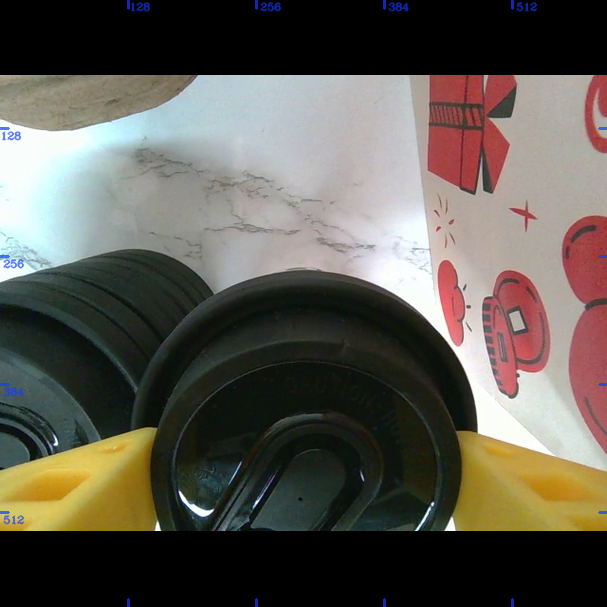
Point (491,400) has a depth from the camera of 0.21 m.
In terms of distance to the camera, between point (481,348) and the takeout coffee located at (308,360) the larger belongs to point (481,348).
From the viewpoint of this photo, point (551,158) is 0.09 m away.
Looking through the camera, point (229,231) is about 0.19 m away.
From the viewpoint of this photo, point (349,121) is 0.18 m away.
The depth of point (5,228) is 0.19 m.
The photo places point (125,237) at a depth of 0.19 m.
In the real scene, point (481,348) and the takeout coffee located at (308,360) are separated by 0.11 m, point to point.
